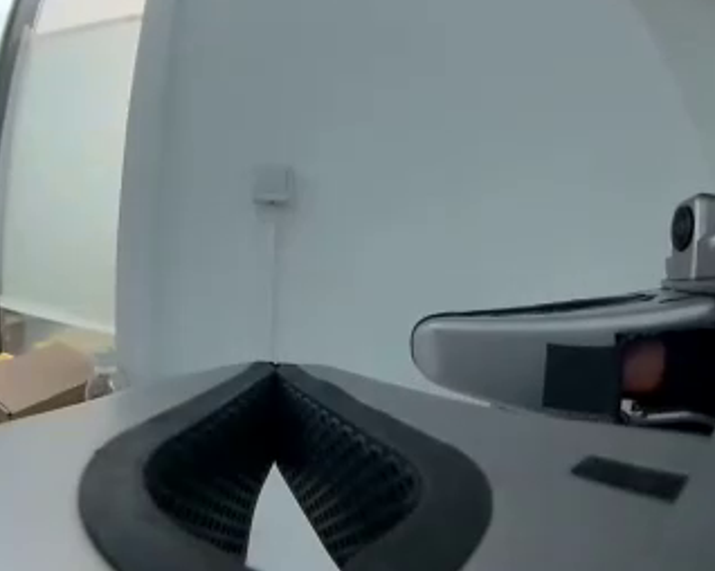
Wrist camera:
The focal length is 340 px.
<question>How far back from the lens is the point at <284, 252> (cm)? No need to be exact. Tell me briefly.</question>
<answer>The camera is separated from the point at <284, 252> by 70 cm.</answer>
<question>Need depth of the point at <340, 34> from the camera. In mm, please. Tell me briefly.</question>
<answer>From the viewpoint of this photo, the point at <340, 34> is 639 mm away.</answer>
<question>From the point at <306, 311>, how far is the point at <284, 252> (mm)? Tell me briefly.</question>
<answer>The straight-line distance between the point at <306, 311> and the point at <284, 252> is 132 mm.</answer>
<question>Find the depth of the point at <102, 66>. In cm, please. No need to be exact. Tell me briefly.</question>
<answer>The depth of the point at <102, 66> is 85 cm.</answer>
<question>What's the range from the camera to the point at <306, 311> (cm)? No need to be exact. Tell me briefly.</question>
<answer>From the viewpoint of this photo, the point at <306, 311> is 72 cm away.</answer>
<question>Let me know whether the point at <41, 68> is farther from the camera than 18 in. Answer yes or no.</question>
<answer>yes</answer>
